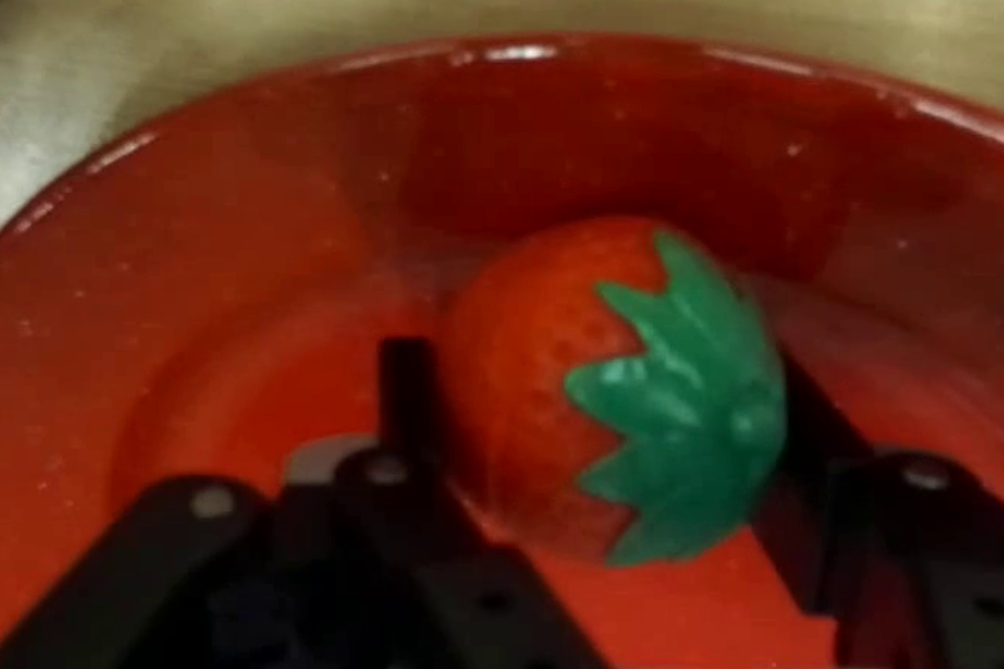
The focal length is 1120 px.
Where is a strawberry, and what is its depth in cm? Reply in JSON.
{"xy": [530, 398], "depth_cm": 13.1}
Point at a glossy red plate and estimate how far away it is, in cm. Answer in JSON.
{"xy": [95, 274], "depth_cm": 16.8}
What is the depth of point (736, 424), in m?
0.130
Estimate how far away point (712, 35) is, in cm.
15.2
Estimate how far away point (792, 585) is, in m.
0.143
